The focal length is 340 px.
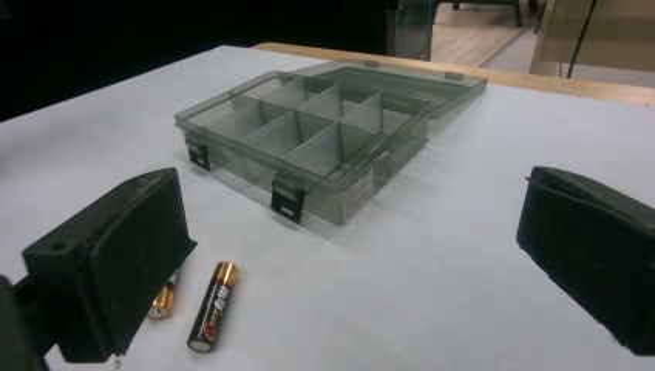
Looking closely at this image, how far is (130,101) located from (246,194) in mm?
324

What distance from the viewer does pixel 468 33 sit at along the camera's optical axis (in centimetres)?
278.4

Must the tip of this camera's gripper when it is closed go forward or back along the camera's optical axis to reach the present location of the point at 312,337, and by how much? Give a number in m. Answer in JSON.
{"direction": "forward", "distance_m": 0.059}

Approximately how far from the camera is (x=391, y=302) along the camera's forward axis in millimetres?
182

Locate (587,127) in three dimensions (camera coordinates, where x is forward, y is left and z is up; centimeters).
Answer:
(29.1, -22.8, 5.0)

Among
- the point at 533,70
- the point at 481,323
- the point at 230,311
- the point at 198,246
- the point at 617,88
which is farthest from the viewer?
the point at 533,70

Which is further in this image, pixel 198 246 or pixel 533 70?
pixel 533 70

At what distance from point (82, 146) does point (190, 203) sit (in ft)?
0.678

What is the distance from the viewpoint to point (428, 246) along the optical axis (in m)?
0.210

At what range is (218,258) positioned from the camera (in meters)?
0.222

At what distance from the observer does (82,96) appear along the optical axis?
516mm

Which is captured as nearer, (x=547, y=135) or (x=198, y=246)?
(x=198, y=246)

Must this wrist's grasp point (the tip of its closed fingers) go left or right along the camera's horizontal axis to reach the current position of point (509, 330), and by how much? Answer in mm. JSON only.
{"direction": "right", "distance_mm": 80}

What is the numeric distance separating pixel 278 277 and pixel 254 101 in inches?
7.16

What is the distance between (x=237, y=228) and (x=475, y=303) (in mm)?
161

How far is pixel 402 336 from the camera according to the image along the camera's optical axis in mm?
167

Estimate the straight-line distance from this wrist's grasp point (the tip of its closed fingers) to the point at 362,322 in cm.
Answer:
9.1

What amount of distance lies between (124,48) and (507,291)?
2.795 feet

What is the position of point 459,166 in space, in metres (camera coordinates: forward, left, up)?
(0.271, -0.107, 0.015)

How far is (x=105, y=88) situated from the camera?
1.762 ft

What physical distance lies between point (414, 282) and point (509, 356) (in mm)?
56

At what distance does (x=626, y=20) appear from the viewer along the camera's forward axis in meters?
1.077

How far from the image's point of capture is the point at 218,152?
28.2 cm

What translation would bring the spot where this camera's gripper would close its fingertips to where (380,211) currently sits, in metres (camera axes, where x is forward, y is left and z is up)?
(0.129, -0.030, -0.012)

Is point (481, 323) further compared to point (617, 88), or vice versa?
point (617, 88)

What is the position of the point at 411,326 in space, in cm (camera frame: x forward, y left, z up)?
(17.0, -4.3, -7.2)

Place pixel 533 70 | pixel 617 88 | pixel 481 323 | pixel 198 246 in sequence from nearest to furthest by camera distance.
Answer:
1. pixel 481 323
2. pixel 198 246
3. pixel 617 88
4. pixel 533 70
